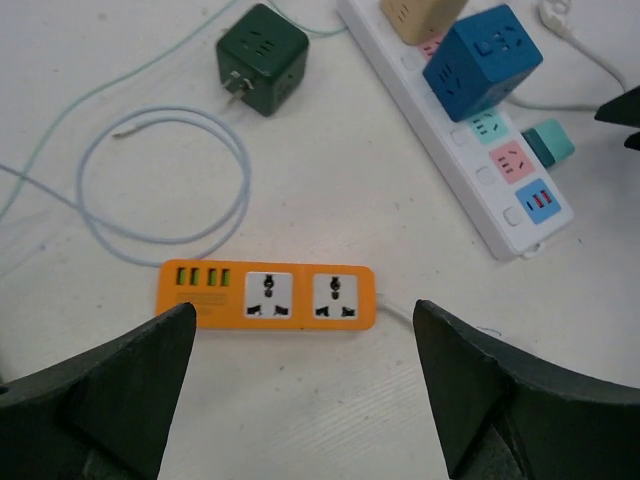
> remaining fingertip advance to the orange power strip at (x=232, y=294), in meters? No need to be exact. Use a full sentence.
In the gripper's forward direction, the gap from the tips to the orange power strip at (x=232, y=294) measures 0.08 m.
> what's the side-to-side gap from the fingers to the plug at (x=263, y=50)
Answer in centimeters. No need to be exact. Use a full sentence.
The off-center distance of the plug at (x=263, y=50) from the gripper centerline is 4 cm to the left.
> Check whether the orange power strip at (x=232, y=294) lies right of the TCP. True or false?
False
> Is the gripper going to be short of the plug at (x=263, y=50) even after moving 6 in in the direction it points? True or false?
True
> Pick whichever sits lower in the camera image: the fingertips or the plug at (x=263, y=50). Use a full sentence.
In the camera image, the fingertips appear lower than the plug at (x=263, y=50).
